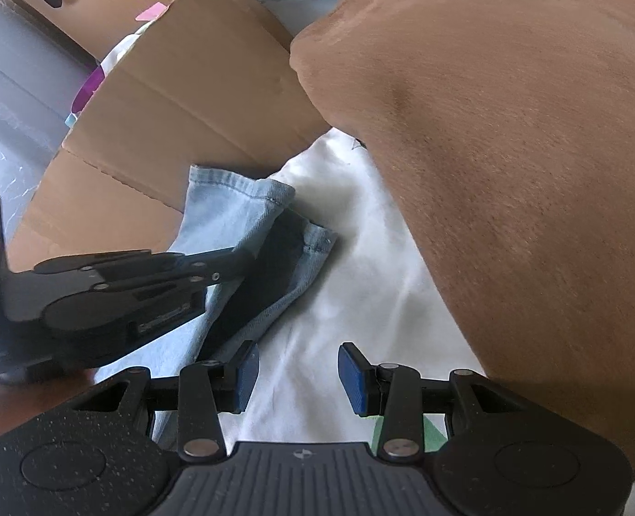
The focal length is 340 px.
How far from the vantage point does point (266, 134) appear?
0.352 metres

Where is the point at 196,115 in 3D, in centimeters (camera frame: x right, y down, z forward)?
(-12.2, -14.7, 31.0)

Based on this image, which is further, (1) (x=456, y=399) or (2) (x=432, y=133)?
(2) (x=432, y=133)

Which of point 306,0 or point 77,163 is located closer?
point 306,0

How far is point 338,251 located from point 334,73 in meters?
0.127

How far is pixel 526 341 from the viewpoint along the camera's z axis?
9.3cm

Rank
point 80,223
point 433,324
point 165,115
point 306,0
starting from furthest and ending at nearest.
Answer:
point 80,223 → point 165,115 → point 306,0 → point 433,324

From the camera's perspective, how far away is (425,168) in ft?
0.375

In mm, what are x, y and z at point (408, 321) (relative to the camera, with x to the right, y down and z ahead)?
(51, 35, 182)

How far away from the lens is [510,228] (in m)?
0.096

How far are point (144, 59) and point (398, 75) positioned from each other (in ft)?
0.799

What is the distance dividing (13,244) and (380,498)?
65.9 cm

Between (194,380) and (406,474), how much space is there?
0.061 metres

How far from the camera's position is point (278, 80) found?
303mm

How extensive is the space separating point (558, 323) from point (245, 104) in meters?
0.325

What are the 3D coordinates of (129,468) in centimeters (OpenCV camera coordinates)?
(-3.4, 3.8, 4.6)

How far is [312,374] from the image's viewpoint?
198 millimetres

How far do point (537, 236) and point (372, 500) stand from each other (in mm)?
88

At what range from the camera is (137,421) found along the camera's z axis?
64 mm

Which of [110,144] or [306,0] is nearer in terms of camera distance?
[306,0]

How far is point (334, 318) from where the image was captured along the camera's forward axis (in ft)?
0.692

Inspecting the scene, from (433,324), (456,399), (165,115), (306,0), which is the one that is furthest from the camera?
(165,115)

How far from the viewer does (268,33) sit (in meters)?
0.258
